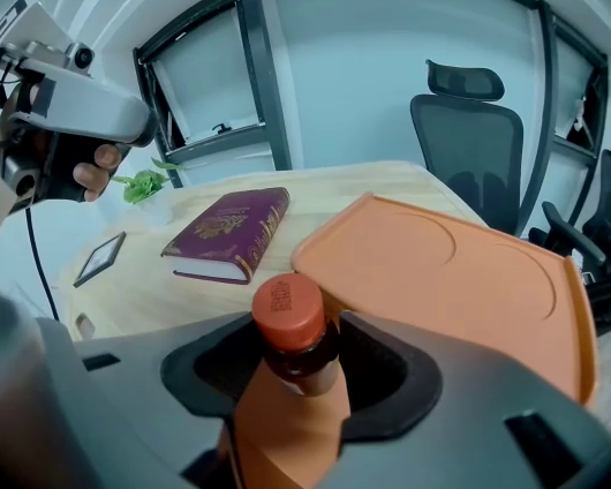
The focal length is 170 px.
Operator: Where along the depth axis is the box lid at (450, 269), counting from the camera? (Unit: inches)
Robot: Its depth is about 4.6 inches.
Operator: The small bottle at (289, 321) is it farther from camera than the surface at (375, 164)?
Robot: nope
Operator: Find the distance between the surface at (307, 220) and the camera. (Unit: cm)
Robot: 32.9 centimetres from the camera.
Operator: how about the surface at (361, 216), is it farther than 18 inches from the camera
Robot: nope
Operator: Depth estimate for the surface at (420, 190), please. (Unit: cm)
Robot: The surface at (420, 190) sits about 36.0 centimetres away.
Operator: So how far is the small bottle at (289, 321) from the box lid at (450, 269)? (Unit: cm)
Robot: Just about 12.7 centimetres.
